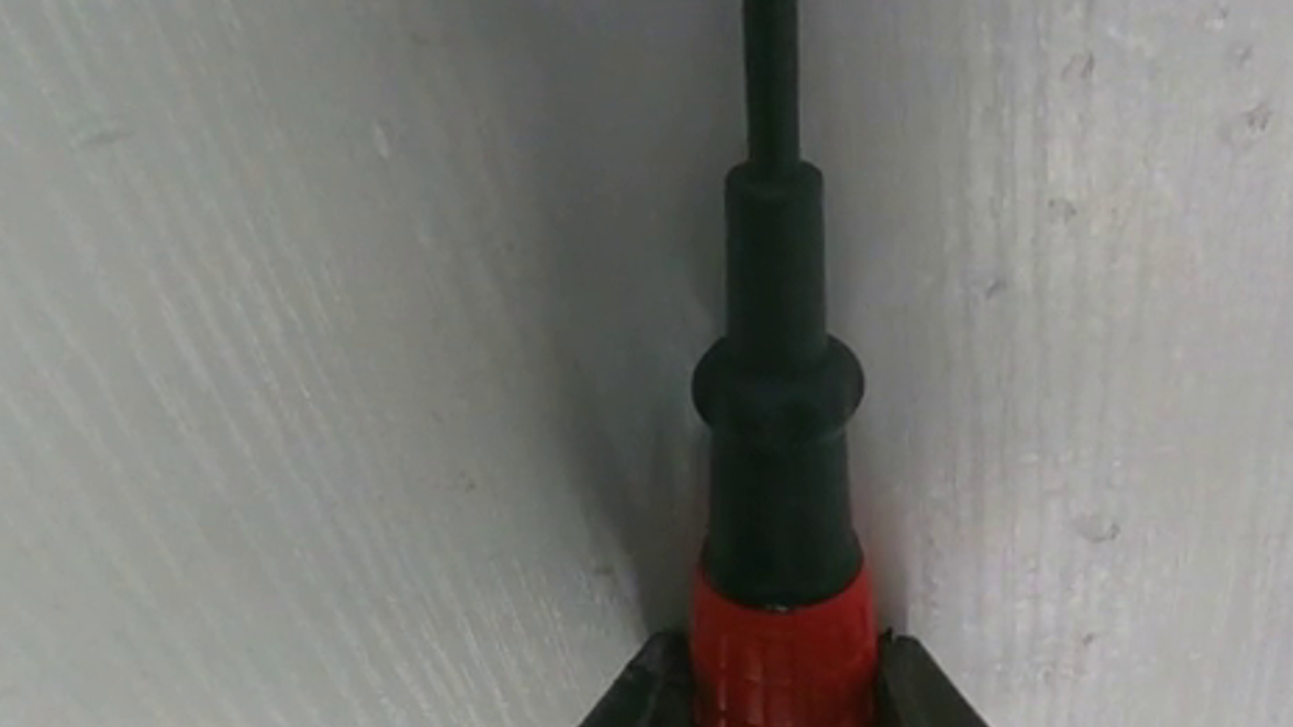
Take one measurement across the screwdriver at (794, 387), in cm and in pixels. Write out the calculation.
Real span ~ 1.7 cm
Edge pixels: (695, 387), (862, 387)
Apparent span = 862 - 695 = 167 px
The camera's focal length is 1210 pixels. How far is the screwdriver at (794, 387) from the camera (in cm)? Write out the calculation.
Depth = focal length * real span / apparent span = 1210 * 1.7 / 167 = 12.3 cm
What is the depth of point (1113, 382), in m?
0.128
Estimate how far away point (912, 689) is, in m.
0.124
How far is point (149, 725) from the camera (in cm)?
15.5
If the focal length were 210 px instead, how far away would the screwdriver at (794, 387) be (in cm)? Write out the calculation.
Depth = focal length * real span / apparent span = 210 * 1.7 / 167 = 2.1 cm
